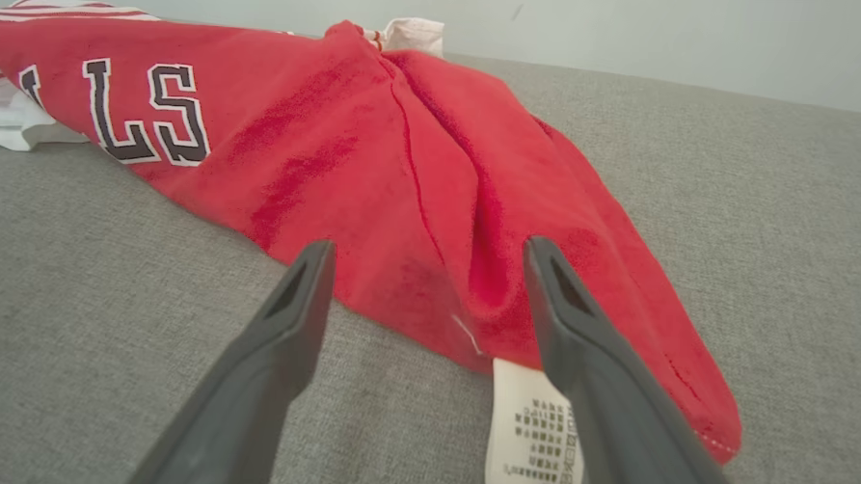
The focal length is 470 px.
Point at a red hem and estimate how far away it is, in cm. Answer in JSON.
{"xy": [444, 282], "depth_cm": 15.4}
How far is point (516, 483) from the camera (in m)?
0.13
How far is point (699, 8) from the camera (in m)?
0.48
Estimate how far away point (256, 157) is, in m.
0.20
